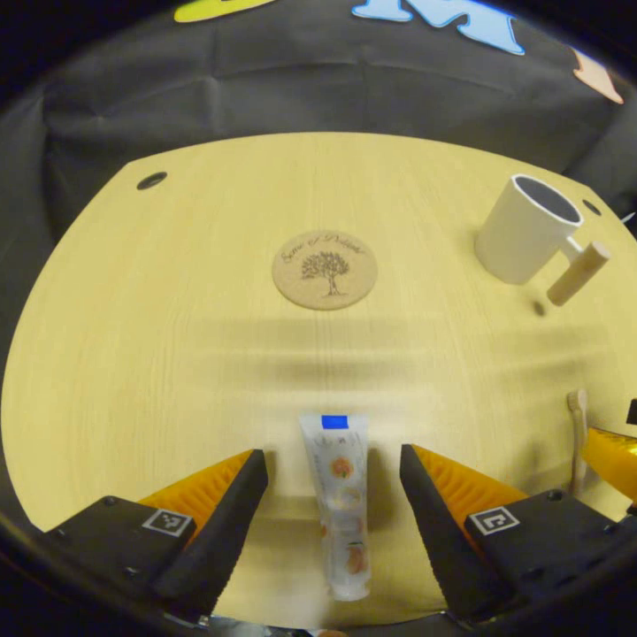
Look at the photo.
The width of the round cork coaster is 90 millimeters.
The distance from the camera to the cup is 186 millimeters.
